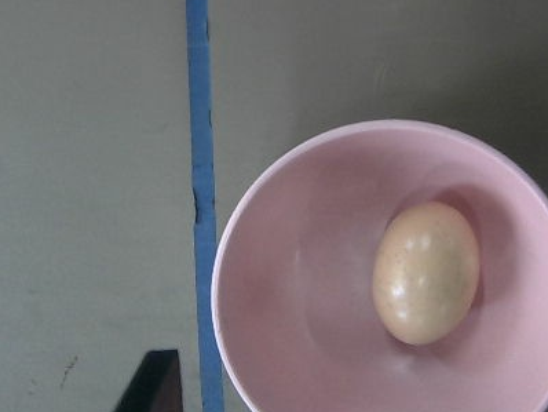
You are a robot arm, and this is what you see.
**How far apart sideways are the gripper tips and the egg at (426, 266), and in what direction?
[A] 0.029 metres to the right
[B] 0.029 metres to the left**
A

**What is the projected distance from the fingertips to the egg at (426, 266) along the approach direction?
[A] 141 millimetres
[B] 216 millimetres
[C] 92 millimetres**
C

